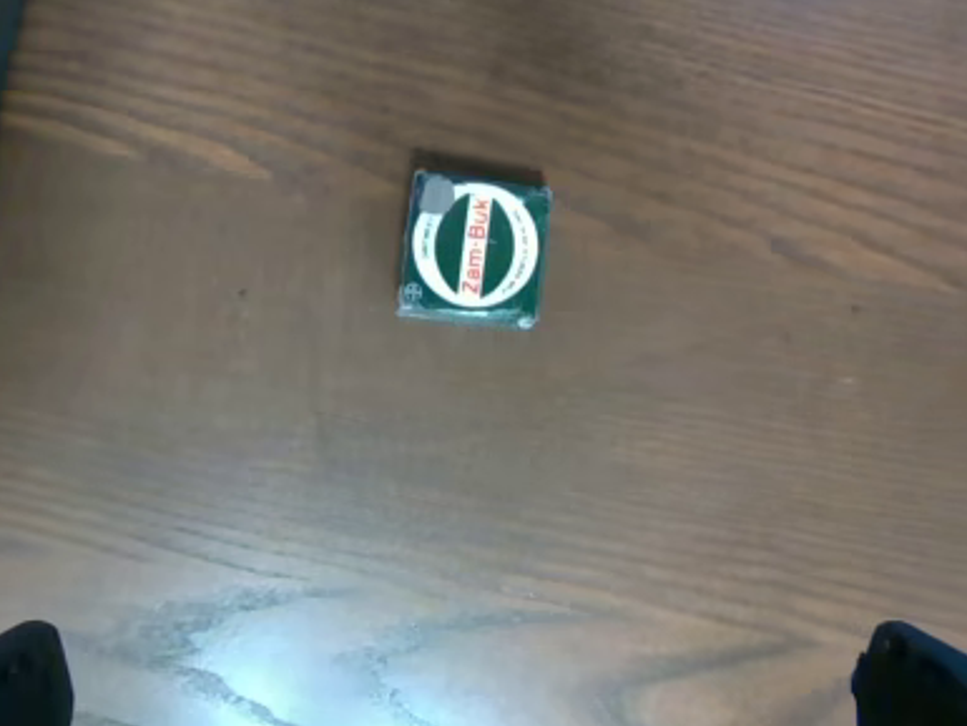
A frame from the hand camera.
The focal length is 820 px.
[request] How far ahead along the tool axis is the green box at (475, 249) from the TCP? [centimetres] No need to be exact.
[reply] 28
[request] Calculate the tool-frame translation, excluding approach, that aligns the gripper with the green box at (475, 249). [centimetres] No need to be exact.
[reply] 1 to the right and 3 down
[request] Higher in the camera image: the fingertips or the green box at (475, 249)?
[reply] the green box at (475, 249)
